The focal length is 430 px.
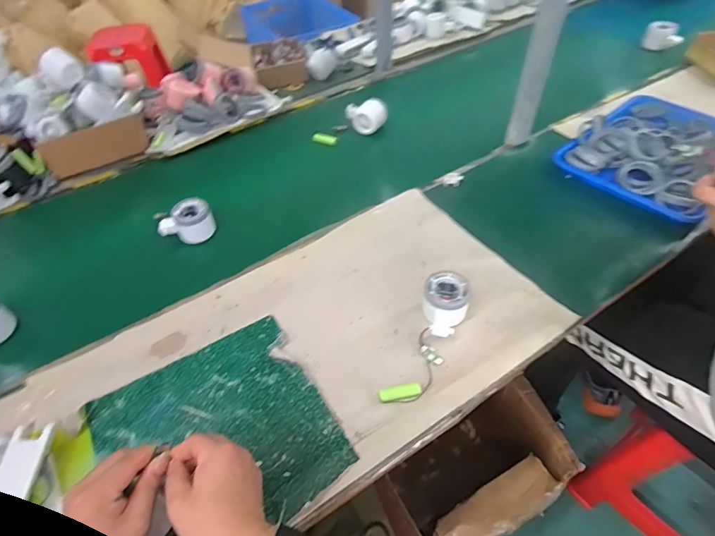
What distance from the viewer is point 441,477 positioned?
3.830 ft

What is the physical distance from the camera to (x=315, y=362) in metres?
0.55

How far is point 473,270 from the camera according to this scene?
2.125 feet

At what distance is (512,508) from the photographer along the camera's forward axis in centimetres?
85.4

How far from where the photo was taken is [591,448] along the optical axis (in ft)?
3.99

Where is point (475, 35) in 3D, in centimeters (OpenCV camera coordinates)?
(33.9, -67.1, 124.8)

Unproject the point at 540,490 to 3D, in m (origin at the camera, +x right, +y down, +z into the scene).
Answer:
(0.376, 0.460, 0.896)

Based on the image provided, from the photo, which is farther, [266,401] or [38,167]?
[38,167]

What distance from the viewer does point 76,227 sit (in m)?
0.90

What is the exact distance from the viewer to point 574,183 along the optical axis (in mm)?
780

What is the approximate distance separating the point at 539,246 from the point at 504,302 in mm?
171

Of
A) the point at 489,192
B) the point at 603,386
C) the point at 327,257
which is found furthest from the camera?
the point at 603,386

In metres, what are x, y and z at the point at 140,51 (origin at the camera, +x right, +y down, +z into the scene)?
(-1.195, -1.194, 2.324)

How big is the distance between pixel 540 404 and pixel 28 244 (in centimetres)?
115.8

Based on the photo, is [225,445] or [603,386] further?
[603,386]

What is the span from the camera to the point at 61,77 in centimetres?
83.0

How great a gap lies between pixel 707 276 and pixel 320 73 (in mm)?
942

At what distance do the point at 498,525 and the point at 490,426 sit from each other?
0.44 metres

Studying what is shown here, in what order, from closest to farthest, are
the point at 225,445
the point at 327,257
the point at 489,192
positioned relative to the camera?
the point at 225,445 → the point at 327,257 → the point at 489,192

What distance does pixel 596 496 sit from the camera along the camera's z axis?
103.0cm

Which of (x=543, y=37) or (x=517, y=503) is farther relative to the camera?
(x=517, y=503)

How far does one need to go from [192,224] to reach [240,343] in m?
0.25

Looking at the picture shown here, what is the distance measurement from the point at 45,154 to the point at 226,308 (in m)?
0.59
